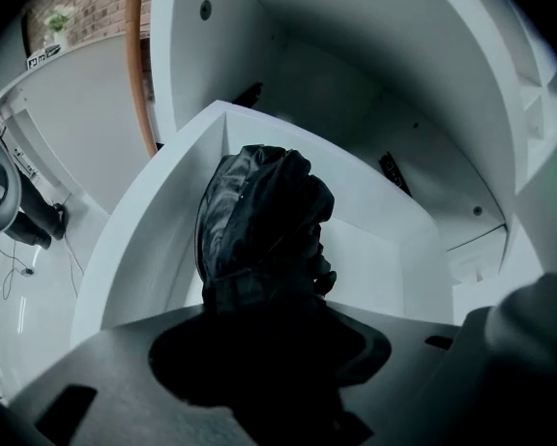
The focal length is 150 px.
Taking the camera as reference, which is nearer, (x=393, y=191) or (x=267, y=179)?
(x=267, y=179)

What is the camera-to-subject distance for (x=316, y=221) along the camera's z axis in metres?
0.110

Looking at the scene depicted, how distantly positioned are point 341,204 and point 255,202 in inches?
4.38

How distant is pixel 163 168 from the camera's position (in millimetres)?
63

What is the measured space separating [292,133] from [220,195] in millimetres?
74

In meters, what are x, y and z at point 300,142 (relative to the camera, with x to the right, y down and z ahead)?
(0.018, -0.065, 0.111)

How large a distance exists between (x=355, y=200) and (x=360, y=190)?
0.054ft

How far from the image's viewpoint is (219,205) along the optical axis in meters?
0.100

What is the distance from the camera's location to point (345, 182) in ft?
0.444

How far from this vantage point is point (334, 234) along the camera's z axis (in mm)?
172

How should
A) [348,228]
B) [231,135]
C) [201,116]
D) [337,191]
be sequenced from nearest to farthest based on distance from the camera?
1. [201,116]
2. [231,135]
3. [337,191]
4. [348,228]

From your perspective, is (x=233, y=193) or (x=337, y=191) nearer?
(x=233, y=193)

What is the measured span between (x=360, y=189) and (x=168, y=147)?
16.4 cm

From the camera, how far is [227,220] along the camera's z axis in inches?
3.84

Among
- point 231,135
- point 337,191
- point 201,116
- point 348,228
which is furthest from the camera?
point 348,228

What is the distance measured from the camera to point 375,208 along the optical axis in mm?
156

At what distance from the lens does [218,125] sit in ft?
0.312

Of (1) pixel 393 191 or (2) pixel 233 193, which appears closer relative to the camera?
(2) pixel 233 193

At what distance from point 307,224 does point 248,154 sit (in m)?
0.071

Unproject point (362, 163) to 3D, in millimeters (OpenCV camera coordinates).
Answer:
(76, -54, 120)

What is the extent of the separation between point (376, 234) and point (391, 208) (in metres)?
0.060

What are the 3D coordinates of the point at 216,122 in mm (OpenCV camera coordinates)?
(-45, -75, 91)

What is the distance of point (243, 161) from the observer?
0.352ft
